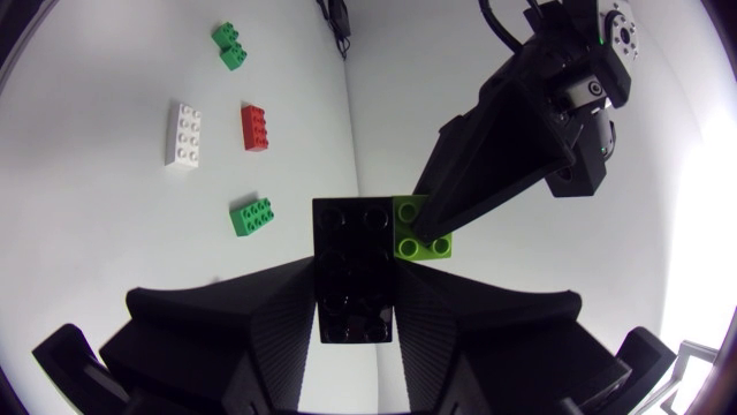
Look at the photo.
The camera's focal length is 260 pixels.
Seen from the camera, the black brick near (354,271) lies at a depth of 0.100 meters.
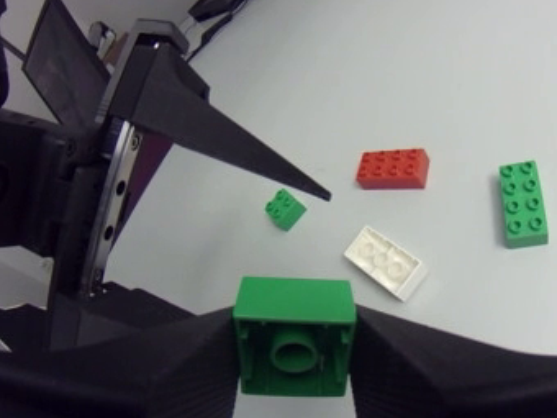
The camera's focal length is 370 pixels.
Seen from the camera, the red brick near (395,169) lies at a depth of 0.312 meters.
